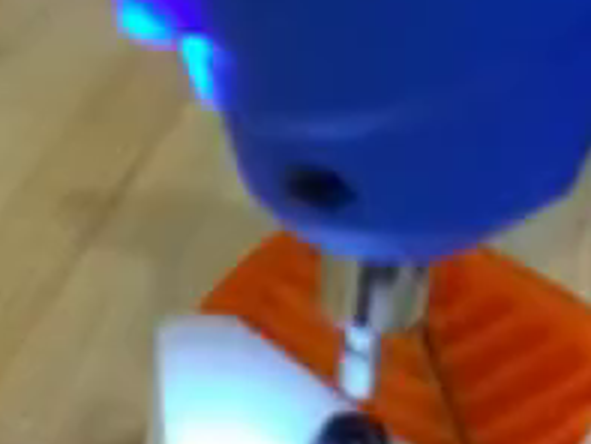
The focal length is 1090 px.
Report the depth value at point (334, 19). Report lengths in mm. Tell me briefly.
85 mm from the camera.
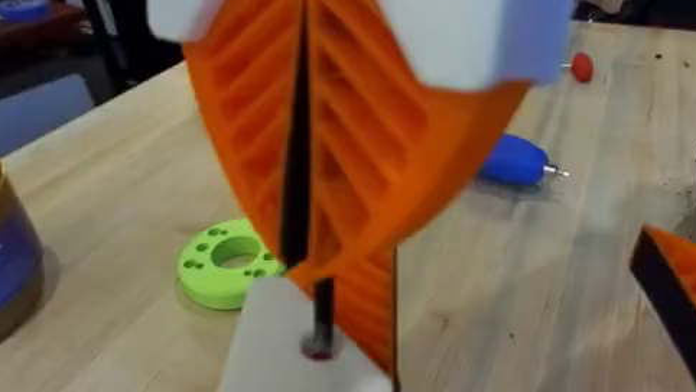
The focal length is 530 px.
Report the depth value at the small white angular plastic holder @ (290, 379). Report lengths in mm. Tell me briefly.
102 mm from the camera.
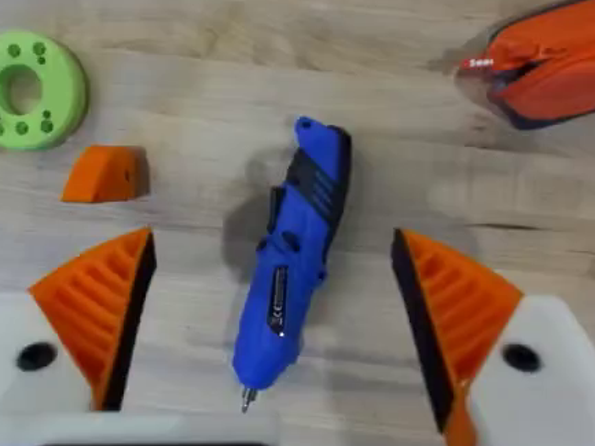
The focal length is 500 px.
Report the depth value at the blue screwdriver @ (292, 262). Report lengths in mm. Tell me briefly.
357 mm from the camera.
